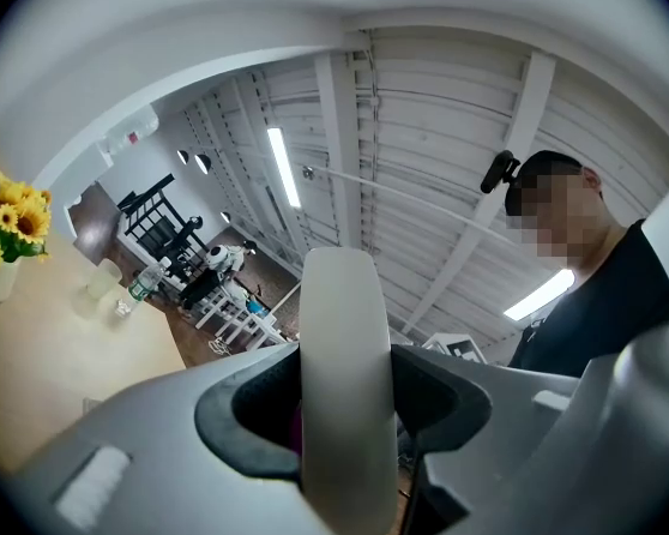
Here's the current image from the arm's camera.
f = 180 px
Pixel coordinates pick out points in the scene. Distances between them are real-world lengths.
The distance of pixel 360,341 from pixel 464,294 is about 3.05 metres.
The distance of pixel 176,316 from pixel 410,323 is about 4.36 metres.
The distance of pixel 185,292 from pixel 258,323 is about 1.37 metres.
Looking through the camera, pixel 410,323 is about 3.81 metres away.
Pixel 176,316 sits 2.14 metres from the camera.
